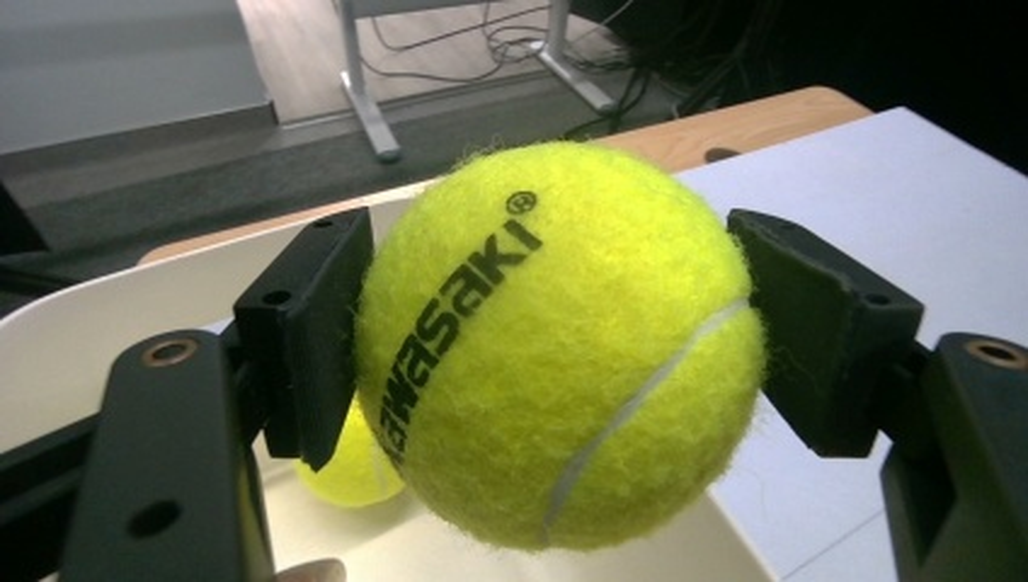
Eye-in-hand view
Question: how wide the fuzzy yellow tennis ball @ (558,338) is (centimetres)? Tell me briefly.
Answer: 6.7 cm wide.

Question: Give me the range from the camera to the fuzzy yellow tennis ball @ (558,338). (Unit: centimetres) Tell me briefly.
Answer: 7.1 cm or so.

